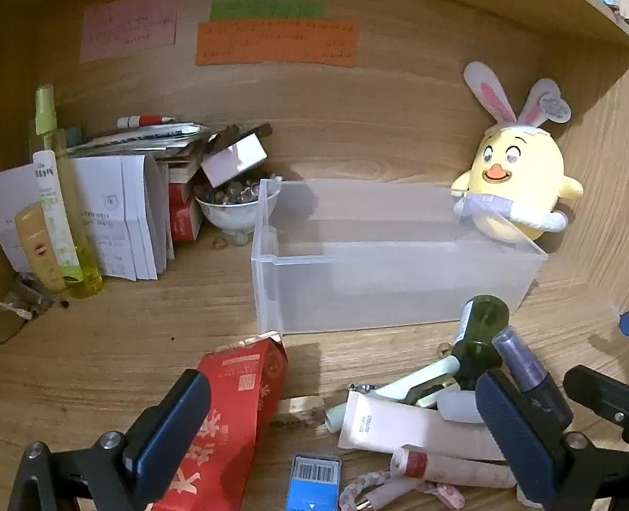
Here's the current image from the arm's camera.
The purple spray bottle seen at x=526, y=367 is at a depth of 0.167 m.
The camera depth at the yellow chick plush seen at x=516, y=184 is 0.346 m.
In the comparison between the green bottle seen at x=481, y=329 and the pink tube seen at x=407, y=426, the closer to the camera is the pink tube.
The 3D distance between the red carton seen at x=226, y=434 and the yellow chick plush seen at x=516, y=184 comes to 0.412 m.
From the lens, the blue staple box seen at x=313, y=497 is about 0.133 m away.
